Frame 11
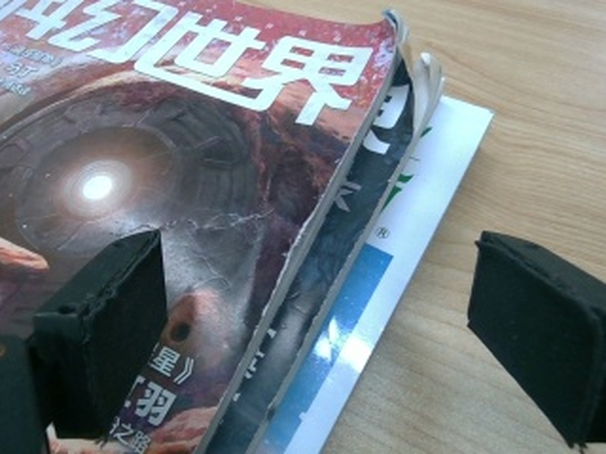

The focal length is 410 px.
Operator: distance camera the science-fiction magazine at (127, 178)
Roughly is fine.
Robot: about 0.12 m
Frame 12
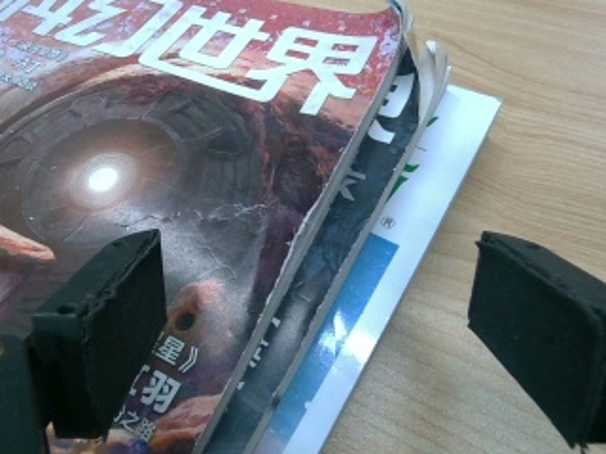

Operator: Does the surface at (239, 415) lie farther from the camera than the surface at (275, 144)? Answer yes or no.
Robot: no
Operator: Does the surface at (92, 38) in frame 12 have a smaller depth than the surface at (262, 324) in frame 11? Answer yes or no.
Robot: no
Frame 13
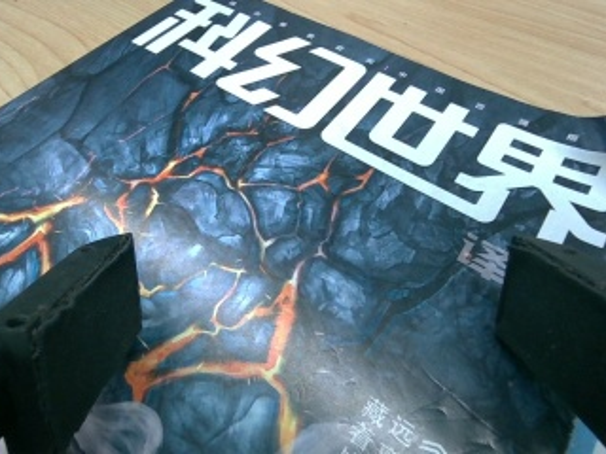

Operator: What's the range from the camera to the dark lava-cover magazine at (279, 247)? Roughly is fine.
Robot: about 0.11 m
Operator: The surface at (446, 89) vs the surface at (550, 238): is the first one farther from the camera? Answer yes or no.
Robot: yes
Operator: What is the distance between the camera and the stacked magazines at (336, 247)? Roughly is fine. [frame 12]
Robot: about 0.12 m
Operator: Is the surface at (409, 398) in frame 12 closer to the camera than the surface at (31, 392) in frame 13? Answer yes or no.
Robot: no
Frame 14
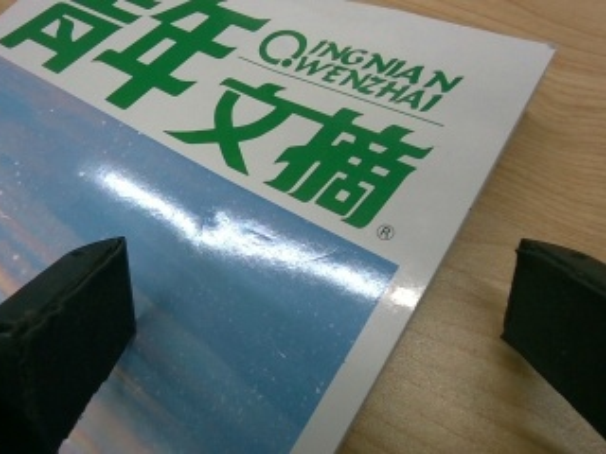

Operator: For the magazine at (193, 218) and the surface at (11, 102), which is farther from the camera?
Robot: the surface at (11, 102)
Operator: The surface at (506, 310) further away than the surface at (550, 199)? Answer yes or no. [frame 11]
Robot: no
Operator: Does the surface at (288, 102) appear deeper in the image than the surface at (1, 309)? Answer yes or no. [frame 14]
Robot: yes
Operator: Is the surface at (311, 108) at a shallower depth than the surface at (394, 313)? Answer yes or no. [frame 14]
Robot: no
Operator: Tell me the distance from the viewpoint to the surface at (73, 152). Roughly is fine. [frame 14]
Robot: about 0.12 m
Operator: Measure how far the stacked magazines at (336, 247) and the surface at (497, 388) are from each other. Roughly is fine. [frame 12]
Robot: about 0.06 m
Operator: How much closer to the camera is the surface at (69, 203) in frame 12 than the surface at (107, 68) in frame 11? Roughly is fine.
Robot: 0.03 m
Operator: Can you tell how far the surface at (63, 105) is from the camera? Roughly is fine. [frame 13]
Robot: about 0.13 m
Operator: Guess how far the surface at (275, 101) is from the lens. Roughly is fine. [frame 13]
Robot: about 0.14 m
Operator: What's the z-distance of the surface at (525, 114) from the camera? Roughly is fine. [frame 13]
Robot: about 0.14 m
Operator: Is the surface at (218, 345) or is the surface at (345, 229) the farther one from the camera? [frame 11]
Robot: the surface at (345, 229)
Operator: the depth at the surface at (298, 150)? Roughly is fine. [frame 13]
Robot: about 0.13 m
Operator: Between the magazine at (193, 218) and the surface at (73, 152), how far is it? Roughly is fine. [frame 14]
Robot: about 0.05 m
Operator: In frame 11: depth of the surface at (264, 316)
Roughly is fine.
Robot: about 0.10 m
